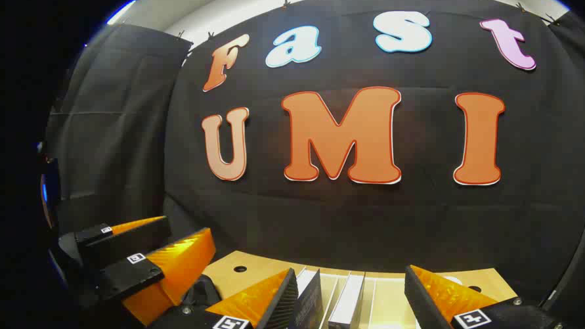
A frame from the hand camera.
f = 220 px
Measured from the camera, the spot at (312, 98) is 0.631 metres away.
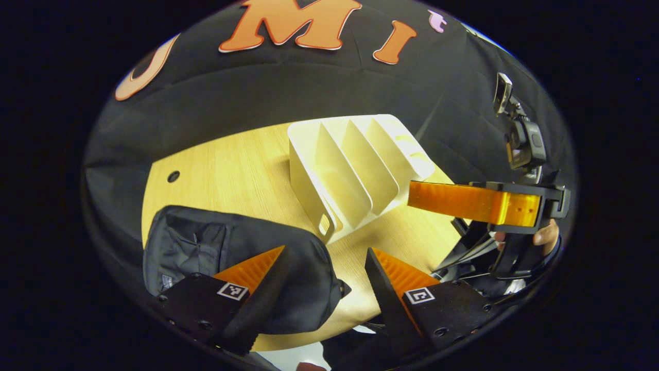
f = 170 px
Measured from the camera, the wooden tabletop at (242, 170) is 0.449 metres away.
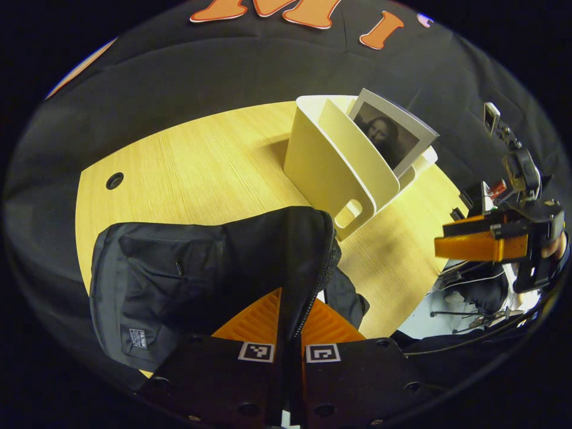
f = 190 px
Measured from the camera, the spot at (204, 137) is 0.437 metres away.
